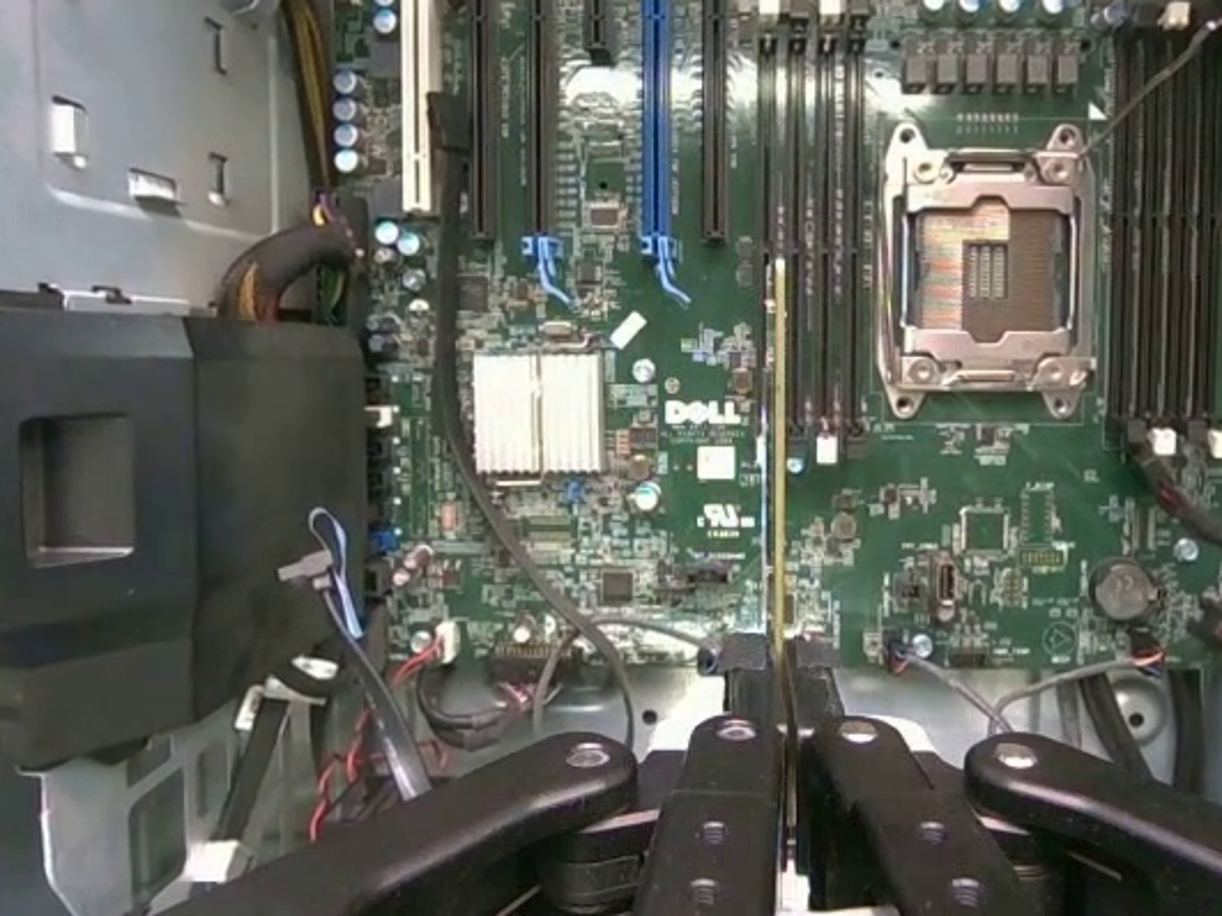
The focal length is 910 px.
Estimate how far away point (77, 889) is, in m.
0.210
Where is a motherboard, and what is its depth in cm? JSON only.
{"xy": [857, 182], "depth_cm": 32.0}
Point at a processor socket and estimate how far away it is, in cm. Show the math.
Position in the image: (986, 291)
Opposite edges: (986, 150), (986, 390)
Size in the image = 390 - 150 = 240 px
Physical size ≈ 8.4 cm
Depth = focal length · physical size / size in the image = 910 · 8.4 / 240 = 31.9 cm
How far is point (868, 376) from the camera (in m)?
0.325
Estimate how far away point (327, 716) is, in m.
0.303
